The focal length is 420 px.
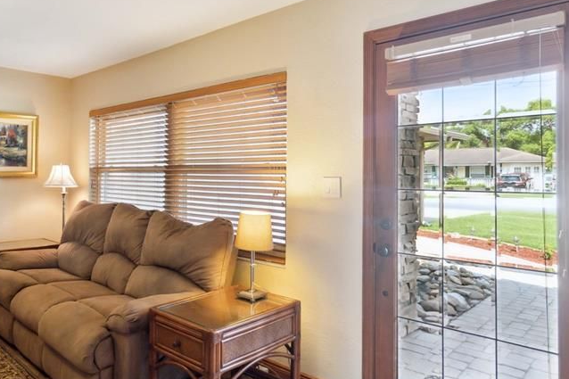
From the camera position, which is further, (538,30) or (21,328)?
(21,328)

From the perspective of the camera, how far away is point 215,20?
116 inches

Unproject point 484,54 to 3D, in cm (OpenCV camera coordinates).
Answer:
(91, -62, 207)

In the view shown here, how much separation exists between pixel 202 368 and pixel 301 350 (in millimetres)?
943

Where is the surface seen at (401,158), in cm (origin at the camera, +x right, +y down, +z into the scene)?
(62, -17, 234)

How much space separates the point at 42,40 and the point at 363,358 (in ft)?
11.2

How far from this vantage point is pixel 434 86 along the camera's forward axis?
87.5 inches

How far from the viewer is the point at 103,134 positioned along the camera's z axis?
4.32m

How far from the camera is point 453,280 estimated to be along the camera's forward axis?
2239 mm

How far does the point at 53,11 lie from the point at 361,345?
294 centimetres

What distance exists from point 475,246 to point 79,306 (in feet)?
7.59

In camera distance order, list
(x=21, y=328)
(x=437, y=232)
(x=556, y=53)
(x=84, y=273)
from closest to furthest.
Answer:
(x=556, y=53) → (x=437, y=232) → (x=21, y=328) → (x=84, y=273)

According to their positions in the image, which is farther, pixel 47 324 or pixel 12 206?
pixel 12 206

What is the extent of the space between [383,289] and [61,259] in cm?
280

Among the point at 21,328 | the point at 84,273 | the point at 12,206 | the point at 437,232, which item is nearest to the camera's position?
the point at 437,232

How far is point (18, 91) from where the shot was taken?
4.17 m

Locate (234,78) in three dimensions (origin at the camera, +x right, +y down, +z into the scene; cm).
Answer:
(-38, -82, 305)

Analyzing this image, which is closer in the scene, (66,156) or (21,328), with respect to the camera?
(21,328)

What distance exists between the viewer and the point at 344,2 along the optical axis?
252cm

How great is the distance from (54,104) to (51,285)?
2.47 meters

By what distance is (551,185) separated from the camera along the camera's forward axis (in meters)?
1.96

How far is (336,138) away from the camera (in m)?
2.55

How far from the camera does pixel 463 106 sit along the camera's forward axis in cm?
217
